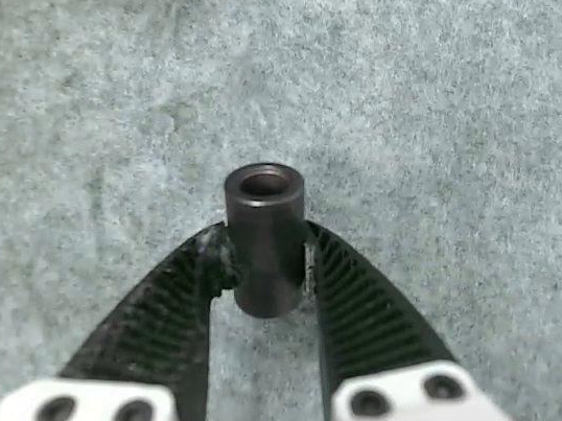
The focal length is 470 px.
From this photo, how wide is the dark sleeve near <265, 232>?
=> Best guess: 1.9 centimeters.
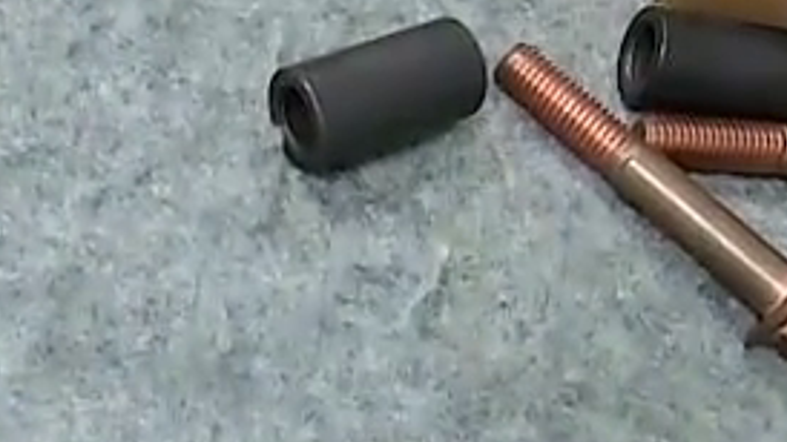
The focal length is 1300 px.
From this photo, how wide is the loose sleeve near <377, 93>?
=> Best guess: 2.0 centimeters.
